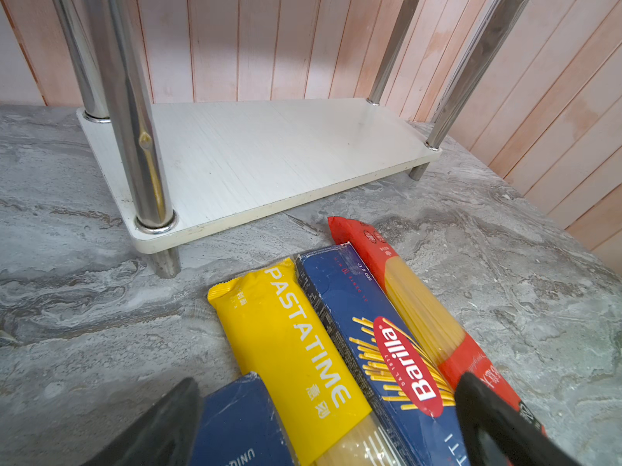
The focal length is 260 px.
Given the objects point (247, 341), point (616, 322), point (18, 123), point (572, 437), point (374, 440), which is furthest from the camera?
point (616, 322)

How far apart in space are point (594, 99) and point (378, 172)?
0.563 metres

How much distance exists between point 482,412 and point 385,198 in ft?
1.300

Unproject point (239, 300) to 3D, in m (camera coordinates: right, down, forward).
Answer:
(-0.062, 0.057, 0.236)

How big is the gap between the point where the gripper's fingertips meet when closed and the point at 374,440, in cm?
13.4

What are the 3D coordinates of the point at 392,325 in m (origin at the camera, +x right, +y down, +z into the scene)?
(0.076, 0.081, 0.237)

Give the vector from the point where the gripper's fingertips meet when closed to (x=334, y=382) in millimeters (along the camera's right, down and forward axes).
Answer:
(14, 57, 110)

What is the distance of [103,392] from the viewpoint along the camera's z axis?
0.641 ft

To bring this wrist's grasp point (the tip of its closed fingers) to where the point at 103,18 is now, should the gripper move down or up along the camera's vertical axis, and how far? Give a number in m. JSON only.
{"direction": "up", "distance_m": 0.147}

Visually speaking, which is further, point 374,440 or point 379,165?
point 379,165

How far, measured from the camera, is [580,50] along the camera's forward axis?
53.4 centimetres

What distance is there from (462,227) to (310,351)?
1.225 ft

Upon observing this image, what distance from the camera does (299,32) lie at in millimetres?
503

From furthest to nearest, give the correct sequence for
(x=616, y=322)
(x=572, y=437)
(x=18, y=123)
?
(x=616, y=322), (x=18, y=123), (x=572, y=437)

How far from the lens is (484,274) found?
1.249 feet

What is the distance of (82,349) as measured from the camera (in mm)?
210

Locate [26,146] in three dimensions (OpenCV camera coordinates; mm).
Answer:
(-332, -94, 332)

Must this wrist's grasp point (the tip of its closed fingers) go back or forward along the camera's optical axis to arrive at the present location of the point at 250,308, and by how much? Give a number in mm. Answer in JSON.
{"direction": "forward", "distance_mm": 139}

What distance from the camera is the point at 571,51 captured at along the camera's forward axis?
1.793 feet

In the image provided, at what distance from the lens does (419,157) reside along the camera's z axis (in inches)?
17.03

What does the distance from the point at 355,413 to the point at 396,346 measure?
0.062 meters

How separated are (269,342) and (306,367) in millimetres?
36

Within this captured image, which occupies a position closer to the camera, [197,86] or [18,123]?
[18,123]

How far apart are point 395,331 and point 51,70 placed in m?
0.559

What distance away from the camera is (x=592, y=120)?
1.747ft

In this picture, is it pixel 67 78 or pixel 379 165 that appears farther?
pixel 67 78

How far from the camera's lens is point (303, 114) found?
1.388 feet
